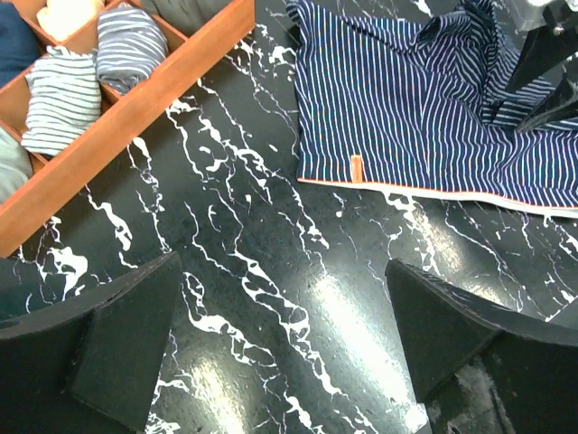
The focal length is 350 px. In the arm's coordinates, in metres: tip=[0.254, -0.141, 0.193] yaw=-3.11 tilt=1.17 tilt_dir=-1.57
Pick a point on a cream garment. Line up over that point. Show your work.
Cream garment: at (63, 17)
Going straight down, the gripper lands at: (275, 300)
Gap right in the image ≈ -0.214 m
Gap up in the image ≈ 0.262 m
Image right, in the arm's axes = (cos(yaw), sin(yaw)) = (cos(-3.11), sin(-3.11)) = (-1.000, -0.032)
Image up, in the arm's axes = (-sin(yaw), cos(yaw)) = (0.032, -1.000)
Move = gap right * image right + gap up * image up = -0.214 * (-1.000, -0.032) + 0.262 * (0.032, -1.000) = (0.222, -0.255) m
New position = tip + move = (0.254, -0.141) + (0.222, -0.255) = (0.476, -0.396) m
Distance to move = sqrt(0.222^2 + (-0.255)^2) = 0.338 m
Lined up before the move (within 0.02 m)? 0.338 >= 0.02, so no
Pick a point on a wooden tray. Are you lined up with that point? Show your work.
Wooden tray: at (59, 178)
Going straight down, the gripper lands at: (275, 300)
Gap right in the image ≈ -0.192 m
Gap up in the image ≈ 0.097 m
Image right, in the arm's axes = (cos(yaw), sin(yaw)) = (cos(-3.11), sin(-3.11)) = (-1.000, -0.032)
Image up, in the arm's axes = (-sin(yaw), cos(yaw)) = (0.032, -1.000)
Move = gap right * image right + gap up * image up = -0.192 * (-1.000, -0.032) + 0.097 * (0.032, -1.000) = (0.195, -0.091) m
New position = tip + move = (0.254, -0.141) + (0.195, -0.091) = (0.449, -0.232) m
Distance to move = sqrt(0.195^2 + (-0.091)^2) = 0.215 m
Lined up (within 0.02 m)? 0.215 >= 0.02, so no
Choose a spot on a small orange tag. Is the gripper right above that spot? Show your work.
Small orange tag: at (356, 158)
Going straight down, the gripper lands at: (275, 300)
Gap right in the image ≈ 0.080 m
Gap up in the image ≈ 0.142 m
Image right, in the arm's axes = (cos(yaw), sin(yaw)) = (cos(-3.11), sin(-3.11)) = (-1.000, -0.032)
Image up, in the arm's axes = (-sin(yaw), cos(yaw)) = (0.032, -1.000)
Move = gap right * image right + gap up * image up = 0.080 * (-1.000, -0.032) + 0.142 * (0.032, -1.000) = (-0.075, -0.145) m
New position = tip + move = (0.254, -0.141) + (-0.075, -0.145) = (0.179, -0.286) m
Distance to move = sqrt((-0.075)^2 + (-0.145)^2) = 0.163 m
Lined up (within 0.02 m)? 0.163 >= 0.02, so no
